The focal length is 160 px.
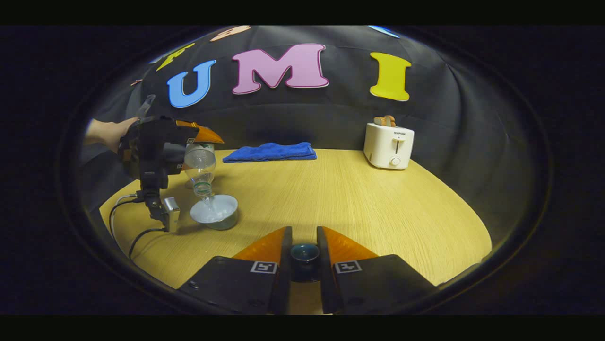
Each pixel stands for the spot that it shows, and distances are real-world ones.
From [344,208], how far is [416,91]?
62.3cm

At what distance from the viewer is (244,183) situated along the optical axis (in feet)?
1.260

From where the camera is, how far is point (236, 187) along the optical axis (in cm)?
36.6

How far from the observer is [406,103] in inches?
17.83

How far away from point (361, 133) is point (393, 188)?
33.9cm

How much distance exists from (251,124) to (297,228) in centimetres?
53.8

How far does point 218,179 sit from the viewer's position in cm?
40.7

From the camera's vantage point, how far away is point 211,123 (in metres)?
0.579

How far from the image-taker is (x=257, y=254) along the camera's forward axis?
8.6 cm

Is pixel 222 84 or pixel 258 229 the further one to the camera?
pixel 222 84

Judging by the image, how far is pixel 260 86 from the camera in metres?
0.479

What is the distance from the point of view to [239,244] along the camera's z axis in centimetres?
19.2

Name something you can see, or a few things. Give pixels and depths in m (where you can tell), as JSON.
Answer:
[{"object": "teacup lid", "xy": [304, 251], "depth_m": 0.103}, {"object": "open teacup", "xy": [214, 211]}]

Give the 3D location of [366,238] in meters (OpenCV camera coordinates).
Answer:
(0.096, 0.112, 0.199)

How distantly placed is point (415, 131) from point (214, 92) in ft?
2.992

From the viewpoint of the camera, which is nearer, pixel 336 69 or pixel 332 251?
pixel 332 251

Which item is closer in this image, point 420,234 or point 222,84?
point 420,234

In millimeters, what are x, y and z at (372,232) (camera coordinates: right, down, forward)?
(112, 106, 211)
